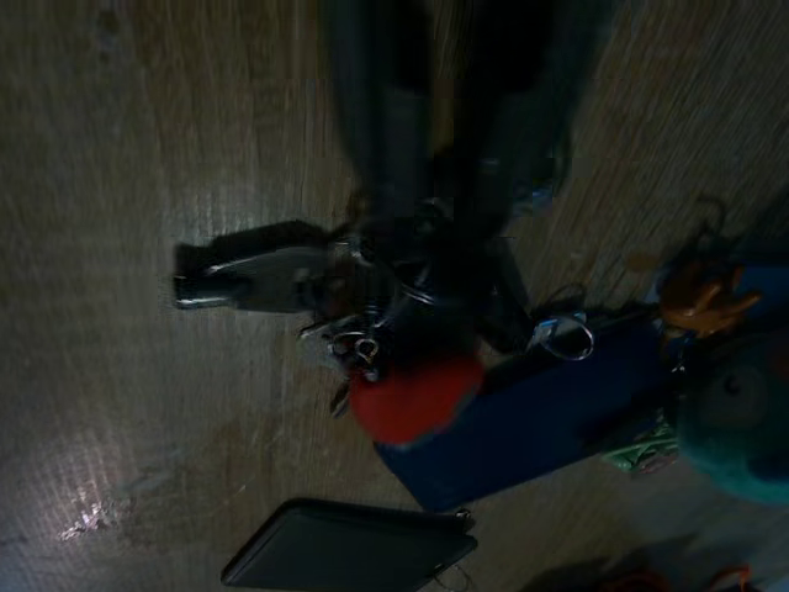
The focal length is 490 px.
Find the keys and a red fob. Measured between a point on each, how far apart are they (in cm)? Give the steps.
Keys: at (369, 321), depth ~ 12.7 cm
Red fob: at (414, 394), depth ~ 13.5 cm
Difference across the image ~ 2.4 cm
Depth difference = 13.5 - 12.7 = 0.8 cm
Total distance = sqrt(difference across the image**2 + depth difference**2) = sqrt(2.4**2 + 0.8**2) = 2.5 cm
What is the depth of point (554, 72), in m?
0.070
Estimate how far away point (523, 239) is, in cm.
13.6
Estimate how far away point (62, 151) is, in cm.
9.4
